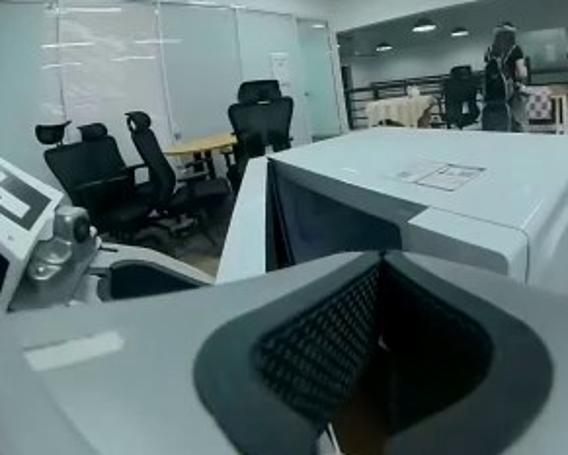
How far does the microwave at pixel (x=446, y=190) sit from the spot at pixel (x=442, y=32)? 589.2 cm
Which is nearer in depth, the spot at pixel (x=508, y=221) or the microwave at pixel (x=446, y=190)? the spot at pixel (x=508, y=221)
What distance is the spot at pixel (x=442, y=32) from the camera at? 410.4 cm
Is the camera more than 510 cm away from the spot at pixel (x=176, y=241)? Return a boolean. false
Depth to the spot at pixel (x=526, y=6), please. 290.9 cm
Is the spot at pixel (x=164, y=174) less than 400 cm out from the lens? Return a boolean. true
